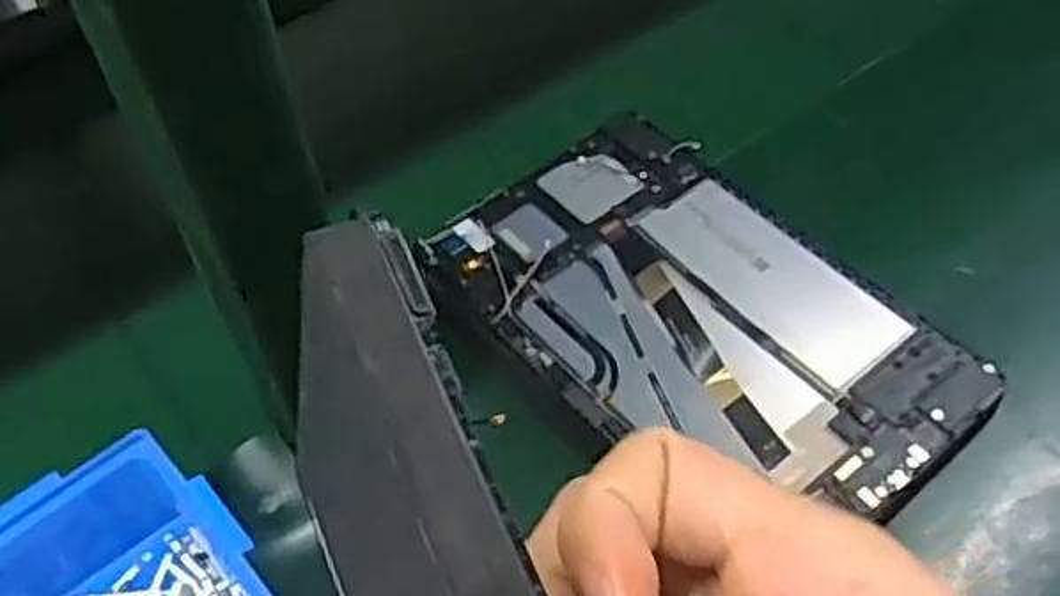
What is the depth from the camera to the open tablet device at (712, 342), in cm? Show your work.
Edge pixels: (506, 185), (921, 488)
True size across the view: about 23.9 cm
Size in pixels = sqrt((921 - 506)^2 + (488 - 185)^2) = 514 px
Focal length: about 1030 px
Distance from the camera = focal length * true size / size in pixels = 1030 * 23.9 / 514 = 47.9 cm
